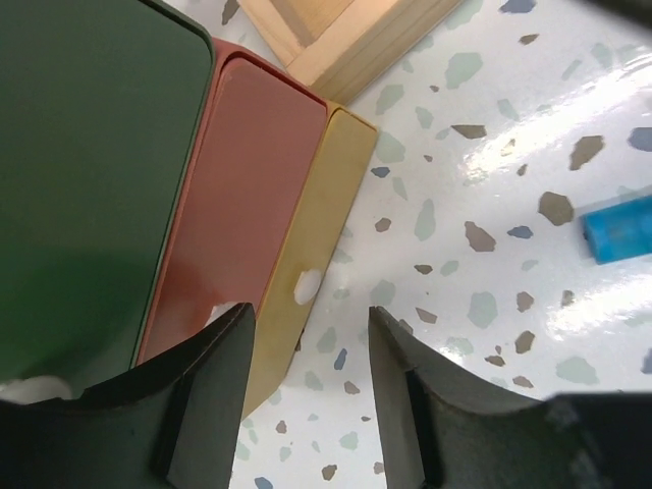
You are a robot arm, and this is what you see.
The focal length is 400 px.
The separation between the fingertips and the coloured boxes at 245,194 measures 2.0 inches.
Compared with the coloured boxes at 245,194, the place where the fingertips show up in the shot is lower.
